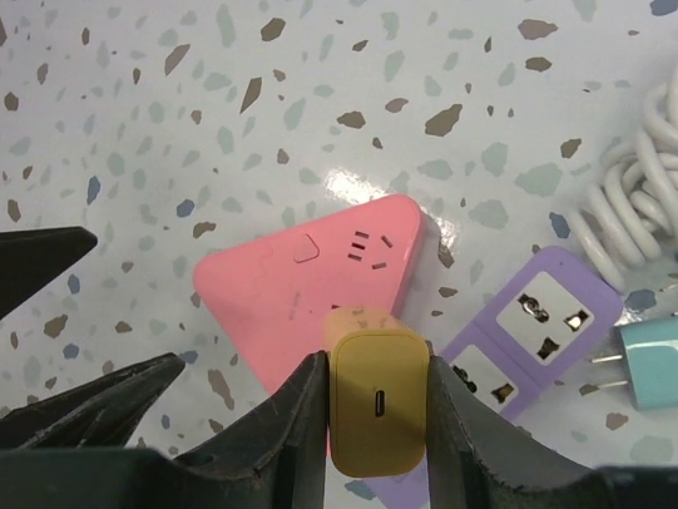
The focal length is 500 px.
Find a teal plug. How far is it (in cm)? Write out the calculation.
Position in the image: (676, 357)
Endpoints: (655, 320), (670, 407)
Size in the image = √((670 − 655)² + (407 − 320)²) = 88 px
Real size ≈ 4.0 cm
Depth = focal length × real size / size in the image = 500 × 4.0 / 88 = 22.7 cm
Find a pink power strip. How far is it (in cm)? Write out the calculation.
Position in the image: (268, 288)
Endpoints: (227, 332), (419, 211)
Size in the image = √((419 − 227)² + (332 − 211)²) = 227 px
Real size ≈ 12.7 cm
Depth = focal length × real size / size in the image = 500 × 12.7 / 227 = 28.0 cm
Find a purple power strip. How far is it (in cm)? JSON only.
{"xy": [555, 310], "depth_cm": 23.3}
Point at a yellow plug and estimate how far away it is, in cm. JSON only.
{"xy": [377, 356], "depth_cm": 13.1}
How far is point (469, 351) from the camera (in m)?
0.246
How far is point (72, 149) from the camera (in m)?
0.381
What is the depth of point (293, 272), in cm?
27.2
